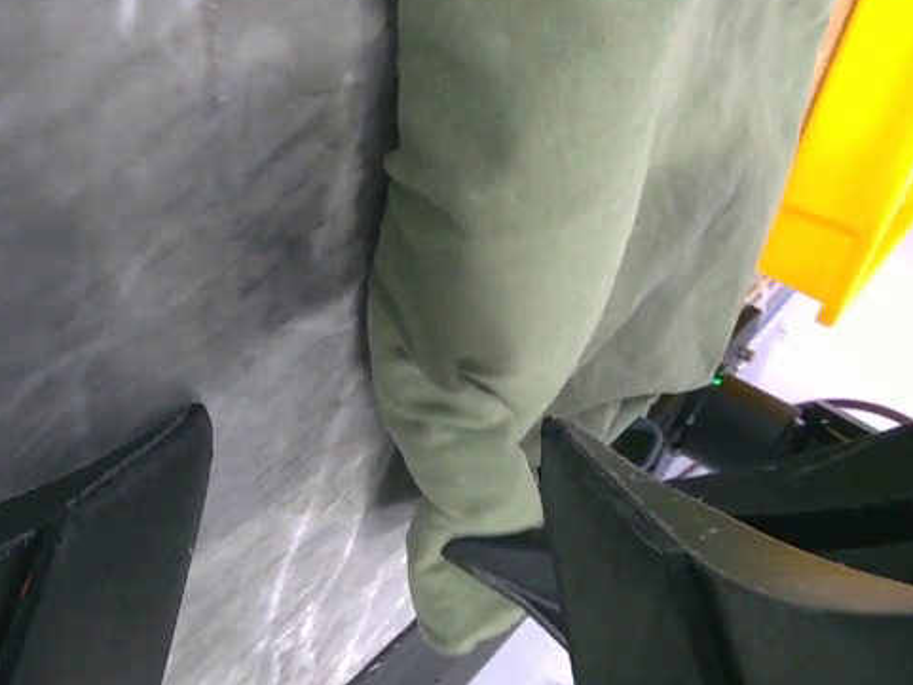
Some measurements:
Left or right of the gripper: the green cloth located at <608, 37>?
Right.
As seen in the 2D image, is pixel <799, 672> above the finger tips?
No.
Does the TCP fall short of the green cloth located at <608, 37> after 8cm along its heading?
No.
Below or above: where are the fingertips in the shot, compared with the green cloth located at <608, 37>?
Below.
